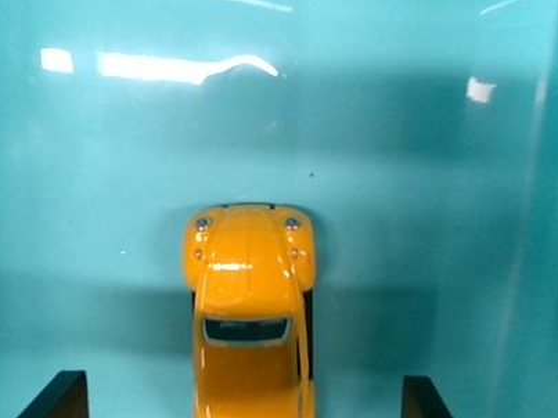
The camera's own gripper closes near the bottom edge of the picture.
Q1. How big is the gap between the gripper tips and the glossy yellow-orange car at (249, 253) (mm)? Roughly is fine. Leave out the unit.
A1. 48

